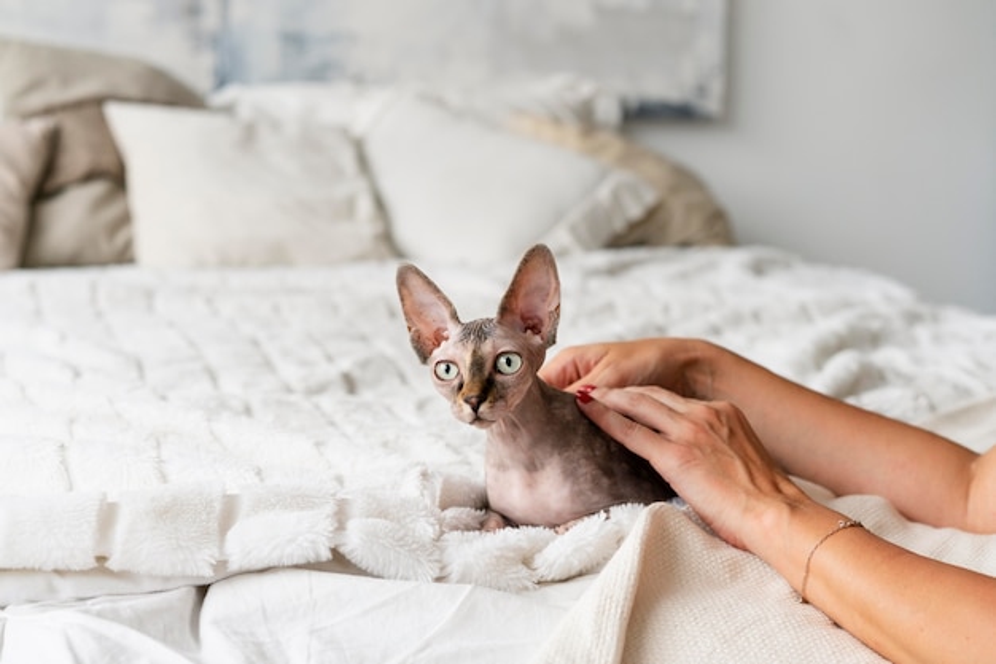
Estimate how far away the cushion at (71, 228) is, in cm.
238.9
